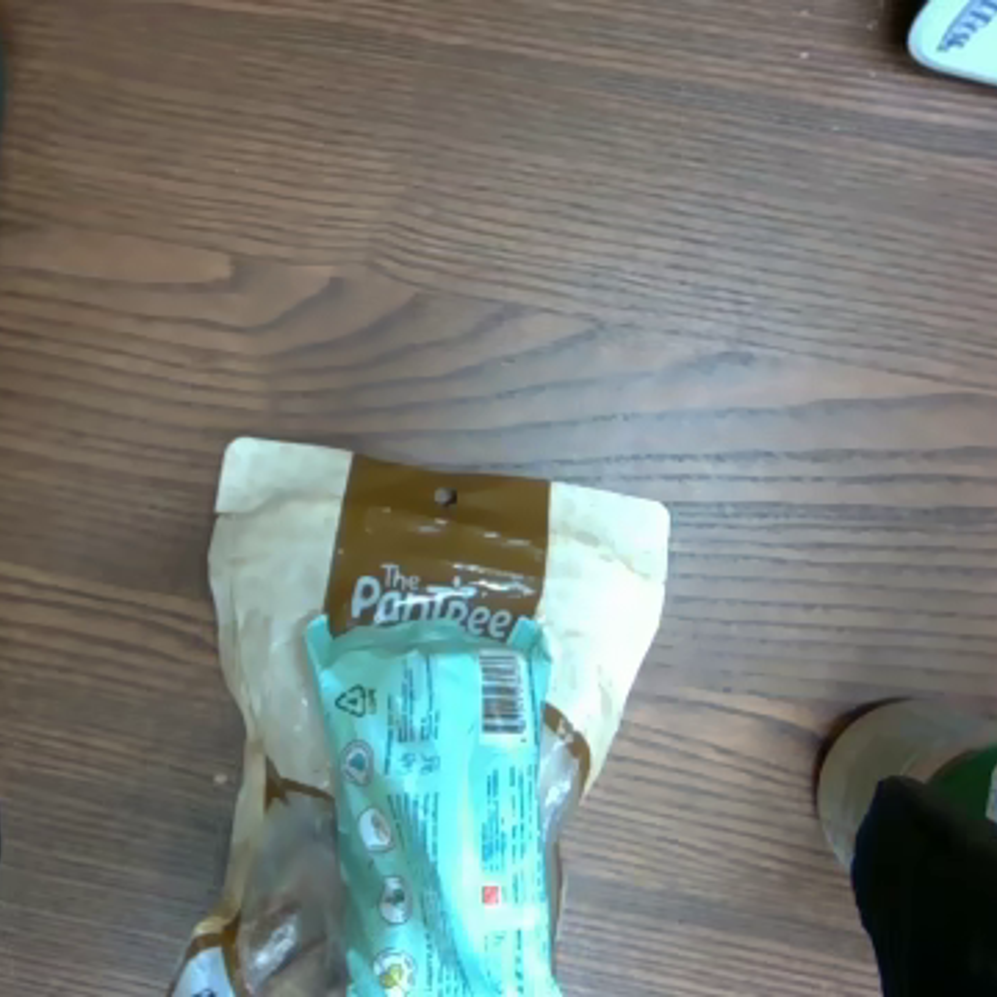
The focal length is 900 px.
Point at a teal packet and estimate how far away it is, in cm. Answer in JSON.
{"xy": [433, 693], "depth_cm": 26.6}
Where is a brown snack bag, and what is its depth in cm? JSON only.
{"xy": [366, 541], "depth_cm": 29.3}
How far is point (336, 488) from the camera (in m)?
0.300
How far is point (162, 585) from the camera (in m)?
0.317
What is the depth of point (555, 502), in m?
0.306
